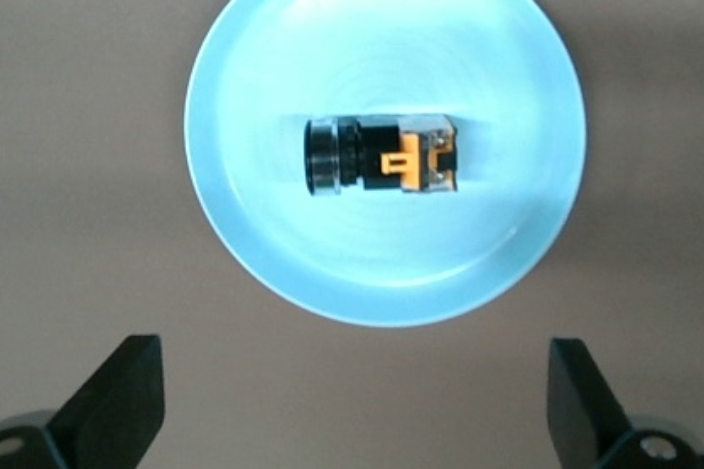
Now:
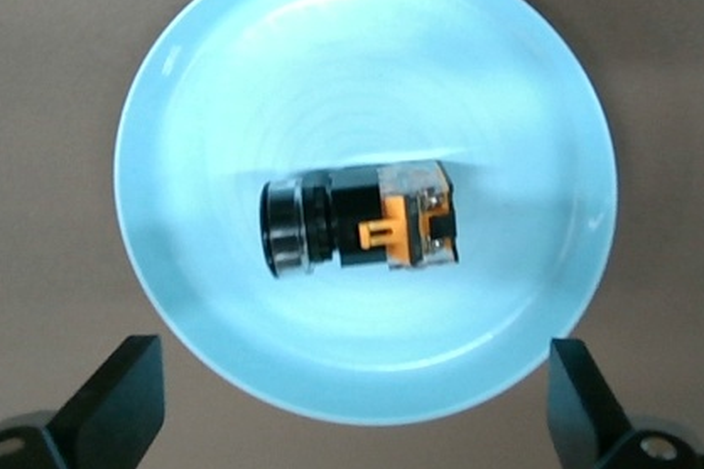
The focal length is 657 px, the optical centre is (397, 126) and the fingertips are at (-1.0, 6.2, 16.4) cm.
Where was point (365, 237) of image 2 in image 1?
[386, 165]
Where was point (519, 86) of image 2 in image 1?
[513, 59]
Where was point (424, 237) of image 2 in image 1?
[431, 169]
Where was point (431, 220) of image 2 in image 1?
[438, 155]
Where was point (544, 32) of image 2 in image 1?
[535, 15]
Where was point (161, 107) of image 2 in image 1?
[227, 55]
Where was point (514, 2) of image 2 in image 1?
out of view
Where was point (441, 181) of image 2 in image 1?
[447, 126]
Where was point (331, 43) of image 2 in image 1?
[367, 13]
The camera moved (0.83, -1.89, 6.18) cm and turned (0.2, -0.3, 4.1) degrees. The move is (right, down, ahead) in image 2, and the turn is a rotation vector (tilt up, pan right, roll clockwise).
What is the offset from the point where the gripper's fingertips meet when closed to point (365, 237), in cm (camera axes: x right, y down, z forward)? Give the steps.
Same point in image 1: (386, 165)
Lens distortion: small
Corrected for the turn = (386, 165) rotated by (-0.2, 0.3, -4.1) degrees = (392, 168)
Parallax in y = 168 - 237 = -69 px
Pixels from centre = 168 - 126 = 42 px
Depth = (focal length · move down - pixels from centre · move ahead) / parallax = (657 · (-1.89) - 42 · 6.18) / (-69) = (-1241.73 - 259.56) / (-69) = -1501.29 / (-69) = 21.8 cm
Right of the camera = (x - centre x) · depth / focal length = (365 - 397) · 21.8 / 657 = -1.1 cm
Down from the camera = (y - centre y) · depth / focal length = (237 - 126) · 21.8 / 657 = 3.7 cm
Offset = (right, down, depth) - fingertips = (-1.1, 3.7, 21.8) - (-1.0, 6.2, 16.4) = (-0.1, -2.5, 5.4) cm
Is that point where the fingertips would close? no
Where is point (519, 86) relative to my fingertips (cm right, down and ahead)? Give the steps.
Same point in image 1: (513, 59)
Lens distortion: small
Corrected for the turn = (513, 59) rotated by (-0.2, 0.3, -4.1) degrees = (511, 53)
Parallax in y = 53 - 86 = -33 px
Pixels from centre = 53 - 126 = -73 px
Depth = (focal length · move down - pixels from centre · move ahead) / parallax = (657 · (-1.89) - (-73) · 6.18) / (-33) = (-1241.73 - (-451.14)) / (-33) = -790.59 / (-33) = 24.0 cm
Right of the camera = (x - centre x) · depth / focal length = (519 - 397) · 24.0 / 657 = 4.5 cm
Down from the camera = (y - centre y) · depth / focal length = (86 - 126) · 24.0 / 657 = -1.5 cm
Offset = (right, down, depth) - fingertips = (4.5, -1.5, 24.0) - (-1.0, 6.2, 16.4) = (5.5, -7.7, 7.6) cm
Is that point where the fingertips would close? no
